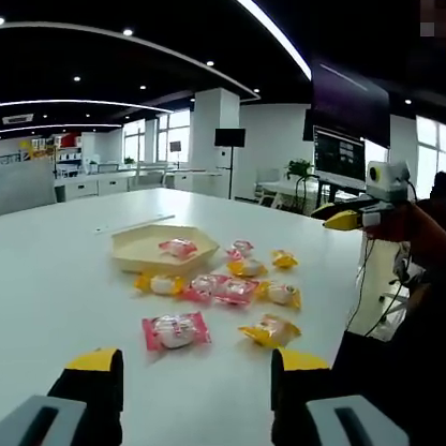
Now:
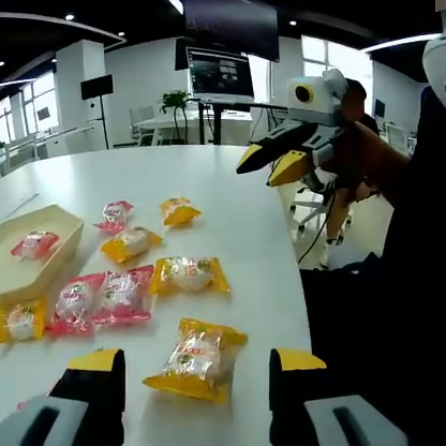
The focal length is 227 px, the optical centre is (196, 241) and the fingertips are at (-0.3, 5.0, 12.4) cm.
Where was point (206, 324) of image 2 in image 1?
[281, 318]
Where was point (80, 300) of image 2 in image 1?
[209, 284]
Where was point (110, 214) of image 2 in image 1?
[237, 247]
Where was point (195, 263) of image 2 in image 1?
[285, 286]
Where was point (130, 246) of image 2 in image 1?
[247, 268]
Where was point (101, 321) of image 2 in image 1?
[220, 298]
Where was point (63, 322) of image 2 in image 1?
[193, 292]
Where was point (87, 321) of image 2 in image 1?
[209, 296]
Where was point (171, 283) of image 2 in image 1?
[266, 294]
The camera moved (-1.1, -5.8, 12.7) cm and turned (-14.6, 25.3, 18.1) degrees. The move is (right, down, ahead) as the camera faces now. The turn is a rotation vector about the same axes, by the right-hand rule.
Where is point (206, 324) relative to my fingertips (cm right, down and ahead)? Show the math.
Match in image 1: (281, 318)
Lens distortion: noticeable, but triangulation still works here
Without the rotation = (281, 318) rotated by (14.6, -25.3, -18.1) degrees = (186, 243)
Shift in y = 243 − 324 = -81 px
Pixels from centre = 243 − 241 = 2 px
Depth = (focal length × move down − pixels from centre × move ahead) ÷ shift = (227 × (-5.8) − 2 × 12.7) ÷ (-81) = (-1316.6 − 25.4) ÷ (-81) = -1342 ÷ (-81) = 16.6 cm
Right of the camera ≈ 0.8 cm
Down from the camera ≈ 6.5 cm
From the fingertips = (right, down, depth) − fingertips = (0.8, 6.5, 16.6) − (-0.3, 5.0, 12.4) = (1.1, 1.5, 4.2) cm
Would closing now pinch that exact spot? no
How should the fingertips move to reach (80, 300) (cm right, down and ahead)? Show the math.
Match in image 1: (209, 284)
Lens distortion: too large to triangulate
Depth by eye ≈ 17.5 cm
Right of the camera ≈ -10.1 cm
Down from the camera ≈ 5.2 cm
From the fingertips = (right, down, depth) − fingertips = (-10.1, 5.2, 17.5) − (-0.3, 5.0, 12.4) = (-9.8, 0.2, 5.1) cm
Would closing now pinch that exact spot? no
